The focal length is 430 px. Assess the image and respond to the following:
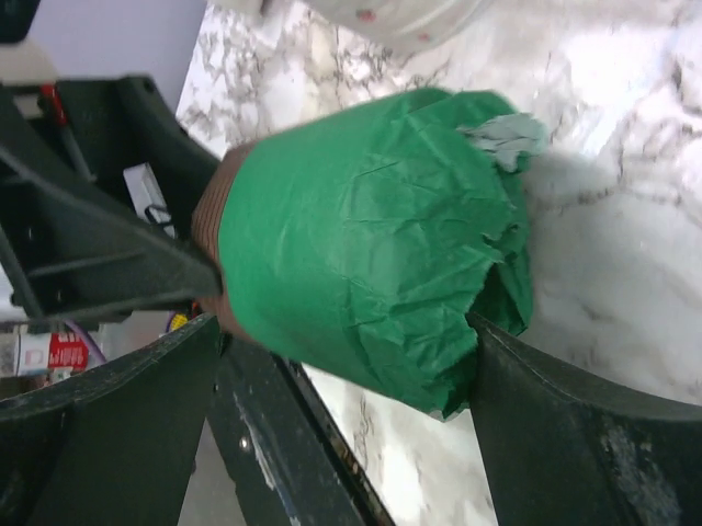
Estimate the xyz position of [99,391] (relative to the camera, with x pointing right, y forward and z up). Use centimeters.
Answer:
(-4.9, 8.2, -2.4)

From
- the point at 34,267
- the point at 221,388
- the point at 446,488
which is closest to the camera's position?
the point at 34,267

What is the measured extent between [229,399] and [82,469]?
0.329m

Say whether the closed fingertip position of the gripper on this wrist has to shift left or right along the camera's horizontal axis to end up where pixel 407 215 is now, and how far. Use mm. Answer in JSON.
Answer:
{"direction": "right", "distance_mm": 21}

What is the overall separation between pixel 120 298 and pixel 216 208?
0.064 meters

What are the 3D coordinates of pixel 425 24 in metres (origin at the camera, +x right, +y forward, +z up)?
(0.036, 0.218, 0.123)

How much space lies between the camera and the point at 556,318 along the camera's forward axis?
177 millimetres

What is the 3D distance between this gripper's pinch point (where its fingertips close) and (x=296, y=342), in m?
0.019

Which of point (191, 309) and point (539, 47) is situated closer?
point (539, 47)

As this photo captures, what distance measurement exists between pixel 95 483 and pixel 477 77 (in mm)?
221

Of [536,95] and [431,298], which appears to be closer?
[431,298]

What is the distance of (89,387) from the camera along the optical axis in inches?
3.31

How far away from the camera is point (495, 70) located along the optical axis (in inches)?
8.18

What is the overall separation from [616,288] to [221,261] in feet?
0.520

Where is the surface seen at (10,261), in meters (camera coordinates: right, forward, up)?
(-0.145, 0.179, 0.002)

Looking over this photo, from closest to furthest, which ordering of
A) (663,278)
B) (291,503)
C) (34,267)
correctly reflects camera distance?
(663,278) → (34,267) → (291,503)

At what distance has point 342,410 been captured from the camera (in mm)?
274

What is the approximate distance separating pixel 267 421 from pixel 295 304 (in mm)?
230

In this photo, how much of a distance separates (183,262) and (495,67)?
0.173 metres

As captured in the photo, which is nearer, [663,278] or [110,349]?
[663,278]

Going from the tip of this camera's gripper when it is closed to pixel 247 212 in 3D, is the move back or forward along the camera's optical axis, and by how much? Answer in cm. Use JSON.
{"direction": "forward", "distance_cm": 1.8}

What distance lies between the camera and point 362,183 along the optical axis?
12.6 centimetres

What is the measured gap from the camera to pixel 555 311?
178 millimetres

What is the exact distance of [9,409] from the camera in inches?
2.79

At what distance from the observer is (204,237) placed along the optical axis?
7.73 inches

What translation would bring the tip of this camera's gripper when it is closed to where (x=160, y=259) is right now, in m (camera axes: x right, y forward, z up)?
(-0.079, 0.040, 0.022)

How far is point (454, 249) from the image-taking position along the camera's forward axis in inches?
4.68
